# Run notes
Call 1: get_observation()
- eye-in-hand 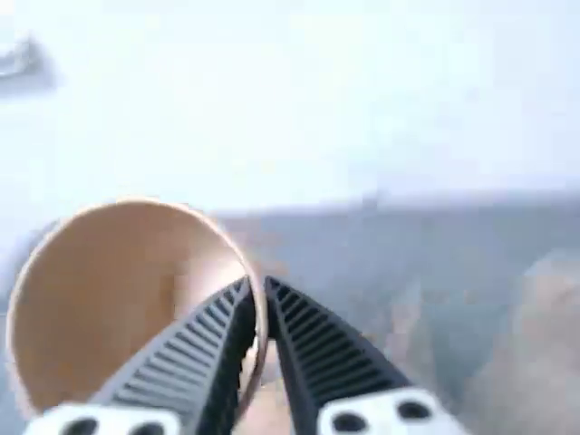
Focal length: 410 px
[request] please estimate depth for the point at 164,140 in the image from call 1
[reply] 581mm
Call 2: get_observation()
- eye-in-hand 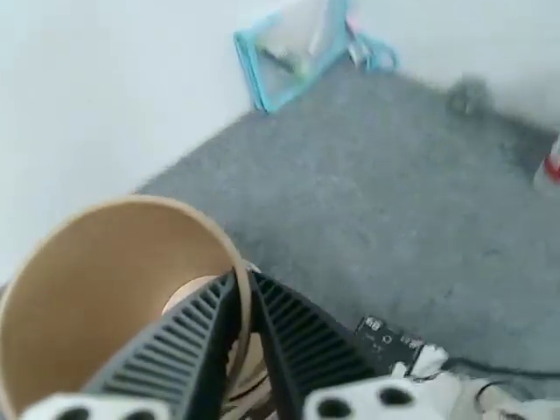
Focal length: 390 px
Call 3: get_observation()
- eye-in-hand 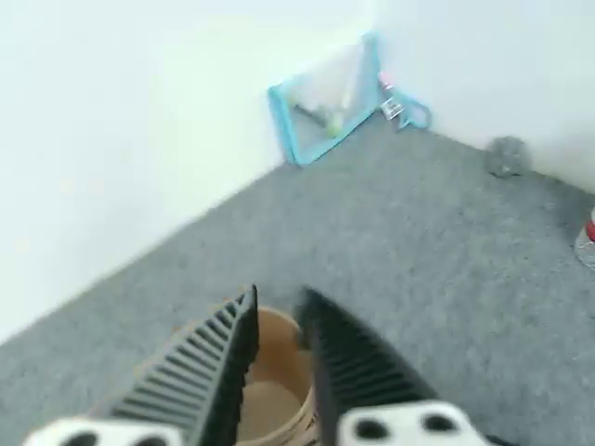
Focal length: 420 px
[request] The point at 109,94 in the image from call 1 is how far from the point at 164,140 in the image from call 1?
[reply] 89mm
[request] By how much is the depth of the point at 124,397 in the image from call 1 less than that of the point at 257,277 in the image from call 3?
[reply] 381mm
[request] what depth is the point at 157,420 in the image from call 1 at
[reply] 70mm
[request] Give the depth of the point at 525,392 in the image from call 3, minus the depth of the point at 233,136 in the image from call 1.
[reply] -198mm
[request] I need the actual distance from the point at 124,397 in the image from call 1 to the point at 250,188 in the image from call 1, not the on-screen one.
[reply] 547mm
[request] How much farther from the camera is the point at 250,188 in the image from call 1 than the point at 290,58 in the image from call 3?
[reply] 93mm
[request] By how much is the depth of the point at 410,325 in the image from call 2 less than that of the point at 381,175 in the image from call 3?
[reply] 167mm
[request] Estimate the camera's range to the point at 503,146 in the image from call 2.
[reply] 489mm
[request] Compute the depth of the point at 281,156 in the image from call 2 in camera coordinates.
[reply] 515mm
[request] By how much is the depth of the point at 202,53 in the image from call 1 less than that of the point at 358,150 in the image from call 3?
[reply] 97mm
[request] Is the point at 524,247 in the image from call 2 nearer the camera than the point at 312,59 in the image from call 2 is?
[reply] yes
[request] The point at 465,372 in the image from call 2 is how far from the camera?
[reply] 352mm
